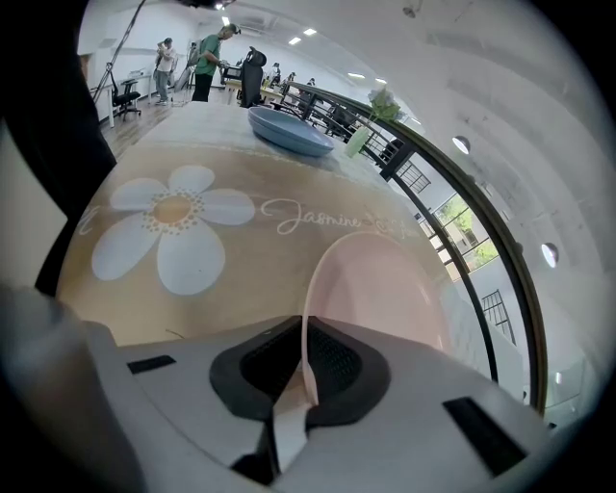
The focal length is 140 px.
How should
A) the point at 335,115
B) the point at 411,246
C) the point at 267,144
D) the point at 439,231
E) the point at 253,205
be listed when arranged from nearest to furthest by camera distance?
the point at 253,205 → the point at 267,144 → the point at 411,246 → the point at 439,231 → the point at 335,115

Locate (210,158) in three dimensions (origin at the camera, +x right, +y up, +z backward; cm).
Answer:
(-15.0, 13.5, -18.2)

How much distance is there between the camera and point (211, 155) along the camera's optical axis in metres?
0.187

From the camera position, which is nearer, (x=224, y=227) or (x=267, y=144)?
(x=224, y=227)

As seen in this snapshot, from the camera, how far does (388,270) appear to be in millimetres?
179

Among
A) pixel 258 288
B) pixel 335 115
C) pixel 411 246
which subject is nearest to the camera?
pixel 258 288

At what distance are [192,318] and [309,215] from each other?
0.177 meters

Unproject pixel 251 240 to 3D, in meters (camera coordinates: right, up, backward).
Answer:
(-0.056, 0.005, -0.142)

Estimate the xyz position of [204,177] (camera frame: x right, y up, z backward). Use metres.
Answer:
(-0.134, 0.088, -0.157)

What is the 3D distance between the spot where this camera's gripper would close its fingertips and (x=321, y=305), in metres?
0.037

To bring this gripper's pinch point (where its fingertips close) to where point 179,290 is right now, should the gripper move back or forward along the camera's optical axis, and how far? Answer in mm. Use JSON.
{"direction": "back", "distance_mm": 19}

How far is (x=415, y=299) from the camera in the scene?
174 mm

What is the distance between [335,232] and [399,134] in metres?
0.767

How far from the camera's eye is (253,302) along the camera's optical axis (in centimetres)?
11.1

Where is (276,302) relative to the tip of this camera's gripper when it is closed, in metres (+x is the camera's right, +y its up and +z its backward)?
(-0.019, 0.003, -0.012)

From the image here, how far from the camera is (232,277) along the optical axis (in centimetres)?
11.4

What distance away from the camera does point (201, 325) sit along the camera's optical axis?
83 mm

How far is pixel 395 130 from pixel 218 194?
0.871 m

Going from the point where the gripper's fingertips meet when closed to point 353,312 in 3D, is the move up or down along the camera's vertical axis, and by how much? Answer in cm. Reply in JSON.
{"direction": "down", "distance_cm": 2.1}

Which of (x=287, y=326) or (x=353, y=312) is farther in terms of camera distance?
(x=353, y=312)

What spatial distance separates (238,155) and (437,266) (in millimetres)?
580

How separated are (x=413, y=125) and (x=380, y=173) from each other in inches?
205.30

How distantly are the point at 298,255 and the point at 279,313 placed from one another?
64 mm

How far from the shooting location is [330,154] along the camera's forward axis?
1.411 feet

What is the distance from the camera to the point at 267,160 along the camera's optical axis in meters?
0.241

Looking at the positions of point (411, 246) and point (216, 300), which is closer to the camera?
point (216, 300)

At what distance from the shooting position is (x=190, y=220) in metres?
0.121
